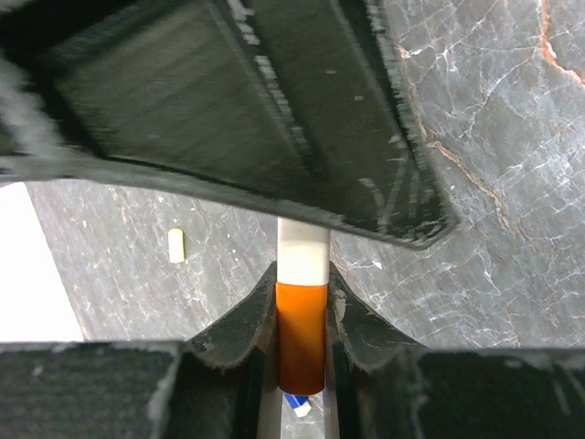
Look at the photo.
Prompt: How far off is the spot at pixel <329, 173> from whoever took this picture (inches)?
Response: 3.2 in

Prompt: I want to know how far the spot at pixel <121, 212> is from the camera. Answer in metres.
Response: 0.433 m

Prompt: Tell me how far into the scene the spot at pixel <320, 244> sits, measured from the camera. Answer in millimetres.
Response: 100 mm

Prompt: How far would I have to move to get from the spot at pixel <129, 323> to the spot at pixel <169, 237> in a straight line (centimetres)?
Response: 19.2 cm

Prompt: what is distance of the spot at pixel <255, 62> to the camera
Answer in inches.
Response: 2.9 in

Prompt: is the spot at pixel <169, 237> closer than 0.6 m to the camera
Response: Yes

